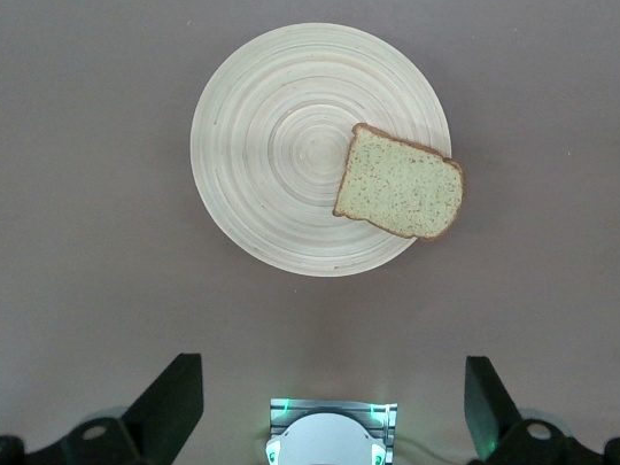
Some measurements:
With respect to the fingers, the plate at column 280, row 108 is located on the left.
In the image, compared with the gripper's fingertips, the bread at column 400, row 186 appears higher.
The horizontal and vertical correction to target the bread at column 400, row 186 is 0.051 m to the right and 0.043 m up.
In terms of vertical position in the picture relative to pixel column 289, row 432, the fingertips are further up.
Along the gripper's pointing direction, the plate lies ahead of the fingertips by 0.363 m.
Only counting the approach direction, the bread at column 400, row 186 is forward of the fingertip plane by 0.354 m.
